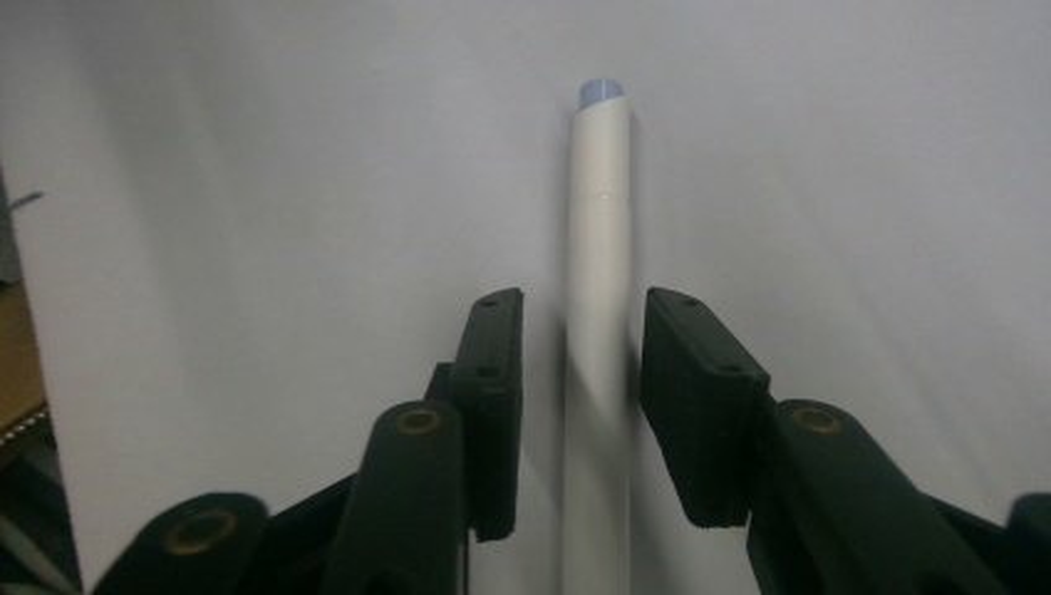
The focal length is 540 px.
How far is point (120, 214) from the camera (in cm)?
13.1
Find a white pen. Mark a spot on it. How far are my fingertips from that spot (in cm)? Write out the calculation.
Where the fingertips would meet: pixel (567, 328), depth ≈ 11.2 cm
White pen: pixel (598, 335), depth ≈ 11.0 cm
Ahead = object depth − fingertip depth = 11.0 − 11.2 = -0.2 cm
Right of the fingertips ≈ 0.6 cm
Down from the fingertips ≈ 0.1 cm
Total distance = √(ahead² + right² + down²) = √((-0.2)² + 0.6² + 0.1²) = 0.6 cm
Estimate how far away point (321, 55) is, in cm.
13.8
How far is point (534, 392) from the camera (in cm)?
11.6
